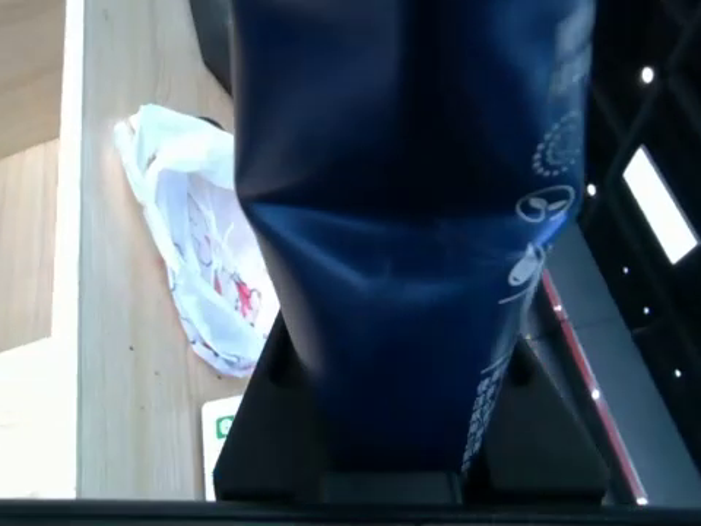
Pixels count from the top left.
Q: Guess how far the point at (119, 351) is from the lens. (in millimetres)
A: Looks like 333 millimetres.
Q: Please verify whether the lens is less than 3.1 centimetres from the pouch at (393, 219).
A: no
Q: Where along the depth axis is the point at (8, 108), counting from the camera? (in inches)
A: The point at (8, 108) sits about 40.5 inches away.
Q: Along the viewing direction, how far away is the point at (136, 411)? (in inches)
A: It's 13.0 inches away.
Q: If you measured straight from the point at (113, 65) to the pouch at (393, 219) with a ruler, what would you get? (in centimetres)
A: Estimated: 50.2 centimetres.
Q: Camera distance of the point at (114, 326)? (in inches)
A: 13.2 inches from the camera.
